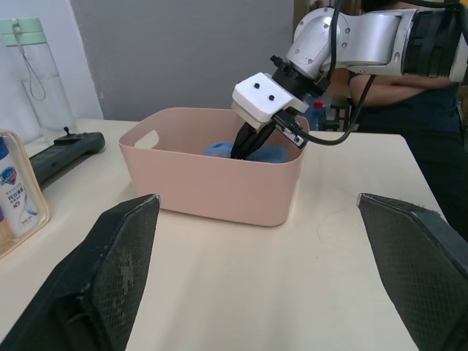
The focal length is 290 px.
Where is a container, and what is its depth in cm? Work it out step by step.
Pixel: (23, 36)
Endpoints: (21, 83), (56, 69)
Size in the image = sqrt((56 - 21)^2 + (83 - 69)^2) = 38 px
True size ≈ 7.2 cm
Distance from the camera = focal length * true size / size in the image = 290 * 7.2 / 38 = 54.9 cm
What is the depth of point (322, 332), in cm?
23.5
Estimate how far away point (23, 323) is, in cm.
5.2
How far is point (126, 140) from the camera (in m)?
0.393
